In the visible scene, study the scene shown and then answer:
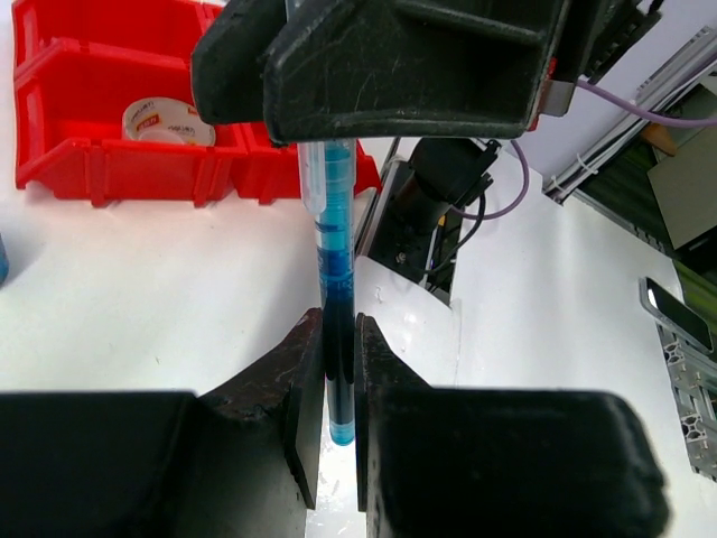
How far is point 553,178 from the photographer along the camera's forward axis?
0.78 m

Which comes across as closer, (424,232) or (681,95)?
(424,232)

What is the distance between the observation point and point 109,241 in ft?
1.25

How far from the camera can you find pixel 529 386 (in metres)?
0.51

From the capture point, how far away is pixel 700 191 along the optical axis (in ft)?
10.45

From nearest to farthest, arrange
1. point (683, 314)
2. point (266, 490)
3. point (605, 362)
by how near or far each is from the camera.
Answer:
point (266, 490) < point (605, 362) < point (683, 314)

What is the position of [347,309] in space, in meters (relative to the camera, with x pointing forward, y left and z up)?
(0.122, 0.003, -0.010)

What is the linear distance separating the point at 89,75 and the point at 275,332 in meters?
0.29

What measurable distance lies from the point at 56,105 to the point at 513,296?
21.87 inches

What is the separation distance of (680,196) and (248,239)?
12.794 ft

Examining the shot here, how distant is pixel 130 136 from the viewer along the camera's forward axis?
0.41 metres

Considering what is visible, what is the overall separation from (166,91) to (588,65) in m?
0.38

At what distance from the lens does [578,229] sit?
0.77m

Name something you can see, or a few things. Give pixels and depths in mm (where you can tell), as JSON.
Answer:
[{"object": "tray", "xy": [101, 168], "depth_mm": 357}, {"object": "tape ring", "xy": [168, 121]}]

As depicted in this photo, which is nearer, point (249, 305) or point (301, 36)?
point (301, 36)

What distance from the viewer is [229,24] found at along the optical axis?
0.07m

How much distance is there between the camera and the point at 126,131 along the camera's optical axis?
0.40 meters

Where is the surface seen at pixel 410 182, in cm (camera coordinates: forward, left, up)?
(51.8, -6.1, 10.7)
